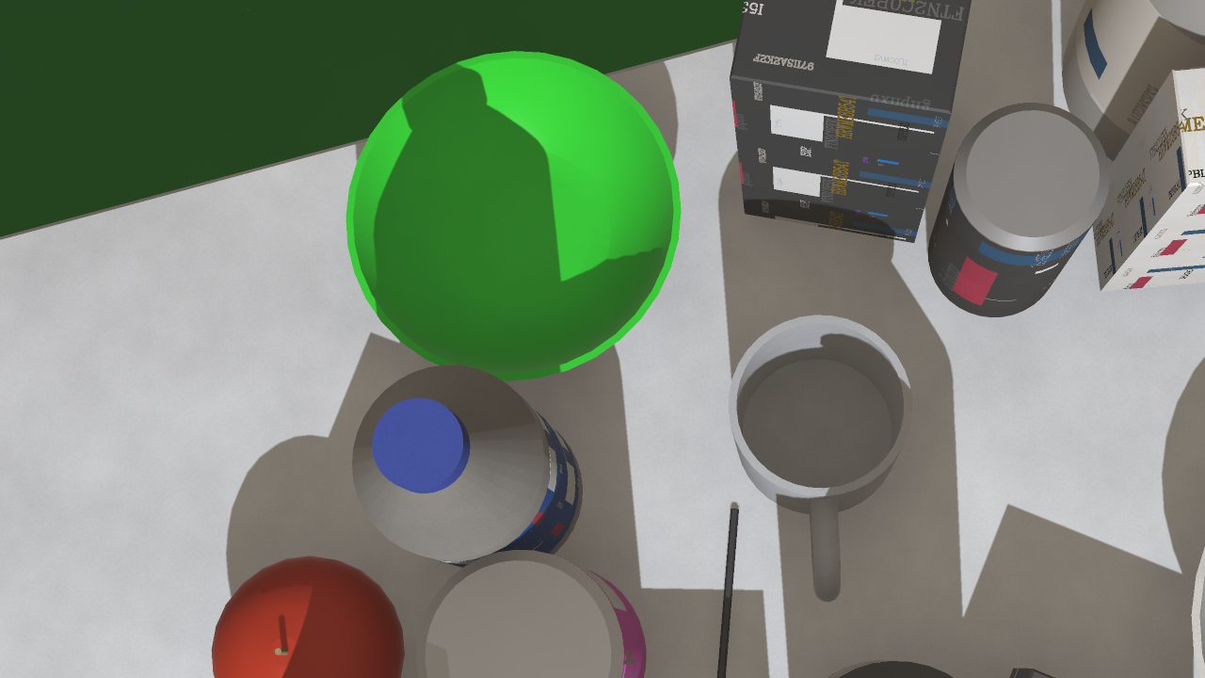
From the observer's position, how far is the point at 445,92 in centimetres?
77.3

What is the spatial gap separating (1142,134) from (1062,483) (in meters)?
0.163

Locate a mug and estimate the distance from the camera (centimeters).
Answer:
(820, 424), 76.3 centimeters

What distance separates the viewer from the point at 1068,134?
0.642m

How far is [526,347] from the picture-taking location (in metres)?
0.769

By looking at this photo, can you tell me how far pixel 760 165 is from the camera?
70.2 cm

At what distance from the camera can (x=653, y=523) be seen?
76.8 cm

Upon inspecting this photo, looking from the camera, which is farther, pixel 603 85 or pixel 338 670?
pixel 603 85

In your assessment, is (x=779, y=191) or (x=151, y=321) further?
(x=151, y=321)

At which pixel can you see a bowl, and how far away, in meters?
(513, 215), 0.792 meters

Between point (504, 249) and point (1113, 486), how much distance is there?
0.880ft

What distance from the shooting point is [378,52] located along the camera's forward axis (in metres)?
1.677

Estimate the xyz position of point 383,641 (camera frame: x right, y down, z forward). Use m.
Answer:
(-0.084, 0.117, 0.720)

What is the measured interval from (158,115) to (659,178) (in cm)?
103.0

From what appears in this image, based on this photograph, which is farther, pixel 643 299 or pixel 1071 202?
pixel 643 299

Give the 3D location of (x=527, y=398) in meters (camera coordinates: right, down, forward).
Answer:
(-0.031, 0.025, 0.782)

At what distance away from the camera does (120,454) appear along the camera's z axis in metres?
0.795

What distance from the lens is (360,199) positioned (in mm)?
763

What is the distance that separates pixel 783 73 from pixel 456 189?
0.758ft
